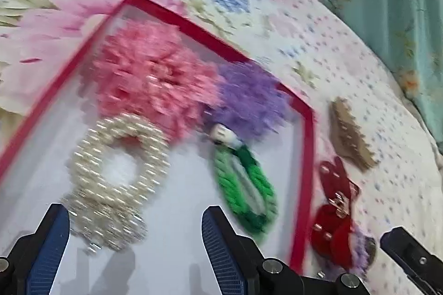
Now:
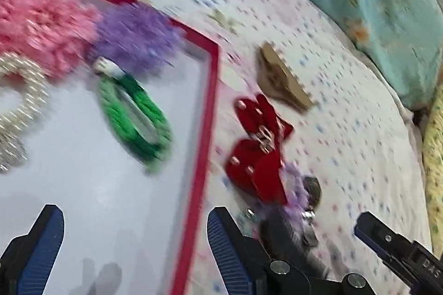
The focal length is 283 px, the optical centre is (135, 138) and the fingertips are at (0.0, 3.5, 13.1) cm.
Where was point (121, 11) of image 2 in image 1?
[234, 70]
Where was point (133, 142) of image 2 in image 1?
[245, 216]
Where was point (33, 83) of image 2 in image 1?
[154, 151]
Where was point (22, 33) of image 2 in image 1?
[143, 90]
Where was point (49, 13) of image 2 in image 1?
[167, 66]
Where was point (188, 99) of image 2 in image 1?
[284, 165]
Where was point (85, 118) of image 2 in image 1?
[200, 190]
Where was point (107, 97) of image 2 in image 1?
[223, 168]
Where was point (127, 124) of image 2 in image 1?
[240, 198]
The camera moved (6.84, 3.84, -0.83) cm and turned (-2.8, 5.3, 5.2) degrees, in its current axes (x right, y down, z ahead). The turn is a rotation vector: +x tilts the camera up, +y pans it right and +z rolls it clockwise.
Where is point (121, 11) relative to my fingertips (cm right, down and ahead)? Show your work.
In image 1: (234, 70)
Lens distortion: too large to triangulate
Depth ≈ 22.9 cm
Right of the camera ≈ -1.2 cm
Down from the camera ≈ -11.1 cm
Offset = (right, down, depth) − fingertips = (-1.2, -11.1, 22.9) − (0.0, 3.5, 13.1) = (-1.2, -14.6, 9.8) cm
Would the fingertips close on that exact spot? no
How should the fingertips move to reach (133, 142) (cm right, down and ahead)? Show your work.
In image 1: (245, 216)
Lens distortion: too large to triangulate
Depth ≈ 21.1 cm
Right of the camera = (x − centre x) × depth ÷ focal length = (133 − 135) × 21.1 ÷ 283 = -0.1 cm
Down from the camera = (y − centre y) × depth ÷ focal length = (142 − 138) × 21.1 ÷ 283 = 0.3 cm
Offset = (right, down, depth) − fingertips = (-0.1, 0.3, 21.1) − (0.0, 3.5, 13.1) = (-0.1, -3.2, 8.0) cm
Would the fingertips close on that exact spot? no
